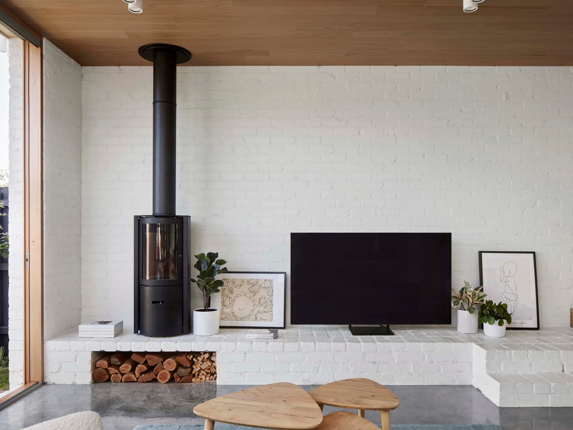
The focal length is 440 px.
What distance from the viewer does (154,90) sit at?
12.1ft

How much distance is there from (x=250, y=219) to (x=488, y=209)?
84.5 inches

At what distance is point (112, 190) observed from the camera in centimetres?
403

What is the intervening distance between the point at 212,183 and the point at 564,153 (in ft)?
10.5

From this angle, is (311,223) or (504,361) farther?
(311,223)

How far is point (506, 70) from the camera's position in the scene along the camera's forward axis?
13.1 feet

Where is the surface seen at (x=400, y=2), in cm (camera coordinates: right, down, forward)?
(75, -140, 289)

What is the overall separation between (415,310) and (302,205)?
1.33m

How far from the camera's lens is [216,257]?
3.71 m

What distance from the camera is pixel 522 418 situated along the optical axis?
2864 mm

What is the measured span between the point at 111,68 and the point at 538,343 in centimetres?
430

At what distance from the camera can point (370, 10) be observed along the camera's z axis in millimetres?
3010

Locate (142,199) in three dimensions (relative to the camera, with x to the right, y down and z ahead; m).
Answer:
(-1.30, -0.14, 4.04)

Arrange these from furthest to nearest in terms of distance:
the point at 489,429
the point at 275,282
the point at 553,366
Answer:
the point at 275,282 > the point at 553,366 > the point at 489,429

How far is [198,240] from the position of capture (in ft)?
13.2

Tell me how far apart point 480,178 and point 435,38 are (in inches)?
52.0

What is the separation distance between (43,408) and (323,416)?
2019 millimetres

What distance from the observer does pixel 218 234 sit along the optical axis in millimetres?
4007

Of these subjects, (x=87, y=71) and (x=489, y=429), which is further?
(x=87, y=71)

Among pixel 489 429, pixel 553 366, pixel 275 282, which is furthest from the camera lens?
pixel 275 282

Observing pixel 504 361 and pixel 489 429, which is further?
pixel 504 361

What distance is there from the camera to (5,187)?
10.9 feet

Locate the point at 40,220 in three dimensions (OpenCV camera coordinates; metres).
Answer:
(-1.88, 0.04, 3.41)
